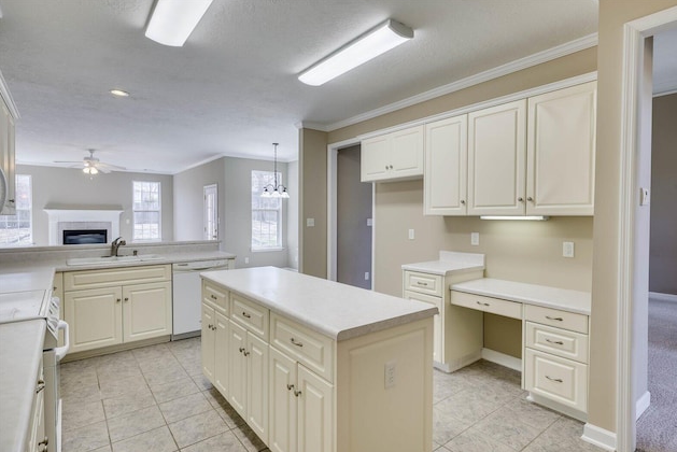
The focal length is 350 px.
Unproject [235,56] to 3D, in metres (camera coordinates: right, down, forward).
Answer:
(-0.82, -1.35, 2.82)

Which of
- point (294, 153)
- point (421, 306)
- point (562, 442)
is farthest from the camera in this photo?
point (294, 153)

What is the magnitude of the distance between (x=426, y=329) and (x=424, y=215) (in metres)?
2.11

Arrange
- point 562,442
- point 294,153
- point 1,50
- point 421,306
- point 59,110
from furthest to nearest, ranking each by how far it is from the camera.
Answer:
point 294,153, point 59,110, point 1,50, point 562,442, point 421,306

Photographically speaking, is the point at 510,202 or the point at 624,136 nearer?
the point at 624,136

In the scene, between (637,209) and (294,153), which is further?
(294,153)

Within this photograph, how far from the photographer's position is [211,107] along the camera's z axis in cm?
416

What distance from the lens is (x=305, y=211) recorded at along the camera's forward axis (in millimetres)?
4805

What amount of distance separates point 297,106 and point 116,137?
3.54m

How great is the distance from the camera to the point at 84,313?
332 centimetres

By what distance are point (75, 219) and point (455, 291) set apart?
9.39 m

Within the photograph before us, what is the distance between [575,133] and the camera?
240cm

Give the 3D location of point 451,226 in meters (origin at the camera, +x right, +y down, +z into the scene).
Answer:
(1.14, 0.01, 3.54)

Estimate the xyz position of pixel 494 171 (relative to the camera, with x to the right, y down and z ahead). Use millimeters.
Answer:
(1270, -443, 2860)

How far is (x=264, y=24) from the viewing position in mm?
2342

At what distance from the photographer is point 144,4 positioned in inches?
83.9

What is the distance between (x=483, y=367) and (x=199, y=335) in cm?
300

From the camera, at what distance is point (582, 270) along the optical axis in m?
2.62

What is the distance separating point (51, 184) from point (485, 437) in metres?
10.4

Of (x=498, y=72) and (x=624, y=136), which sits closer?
(x=624, y=136)

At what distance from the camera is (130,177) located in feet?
31.6

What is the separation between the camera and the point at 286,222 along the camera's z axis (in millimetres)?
8479

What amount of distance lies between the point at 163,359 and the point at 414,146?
3.17 meters
